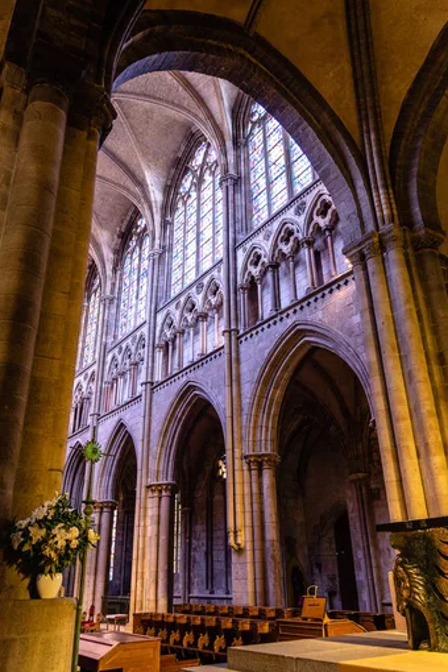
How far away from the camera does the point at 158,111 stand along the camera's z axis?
60.9 ft

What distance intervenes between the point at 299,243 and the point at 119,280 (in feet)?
41.1

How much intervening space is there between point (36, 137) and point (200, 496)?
1794cm

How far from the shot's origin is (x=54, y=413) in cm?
477

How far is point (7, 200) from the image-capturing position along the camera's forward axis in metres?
5.14

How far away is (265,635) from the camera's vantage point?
865 centimetres

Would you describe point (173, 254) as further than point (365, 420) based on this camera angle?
Yes

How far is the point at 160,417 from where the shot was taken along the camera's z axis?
17.5 metres

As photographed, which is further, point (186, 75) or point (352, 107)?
point (186, 75)

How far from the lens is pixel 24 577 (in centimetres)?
401

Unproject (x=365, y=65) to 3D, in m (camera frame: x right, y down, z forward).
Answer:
(2.81, -5.38, 10.41)

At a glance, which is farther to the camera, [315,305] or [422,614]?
[315,305]

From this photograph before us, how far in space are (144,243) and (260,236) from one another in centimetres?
891

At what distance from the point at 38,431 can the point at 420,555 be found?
321 cm

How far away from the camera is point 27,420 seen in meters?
4.58

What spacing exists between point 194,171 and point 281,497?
1196 centimetres

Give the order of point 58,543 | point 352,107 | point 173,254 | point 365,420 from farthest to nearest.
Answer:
point 173,254, point 365,420, point 352,107, point 58,543

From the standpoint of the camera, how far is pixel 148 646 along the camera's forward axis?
6498mm

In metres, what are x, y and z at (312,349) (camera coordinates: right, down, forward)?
(2.21, 0.34, 13.30)

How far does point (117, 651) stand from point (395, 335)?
19.9ft

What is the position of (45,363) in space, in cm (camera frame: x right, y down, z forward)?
(-162, 24, 487)

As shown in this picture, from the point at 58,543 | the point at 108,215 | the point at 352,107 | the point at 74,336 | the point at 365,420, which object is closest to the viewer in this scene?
the point at 58,543

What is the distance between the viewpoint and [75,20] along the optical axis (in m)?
6.03
